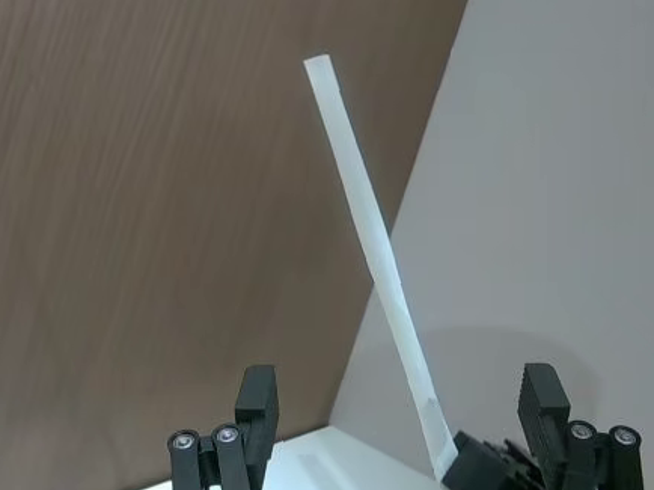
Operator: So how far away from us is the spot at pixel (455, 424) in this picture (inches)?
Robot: Roughly 30.6 in.
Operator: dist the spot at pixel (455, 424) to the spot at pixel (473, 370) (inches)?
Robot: Straight line: 3.1 in.
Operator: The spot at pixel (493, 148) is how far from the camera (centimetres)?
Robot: I'd estimate 76.6 cm.
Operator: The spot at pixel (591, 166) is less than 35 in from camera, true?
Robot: yes
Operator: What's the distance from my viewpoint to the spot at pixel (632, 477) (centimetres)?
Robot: Depth: 14.3 cm.
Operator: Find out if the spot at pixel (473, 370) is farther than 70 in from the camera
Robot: no
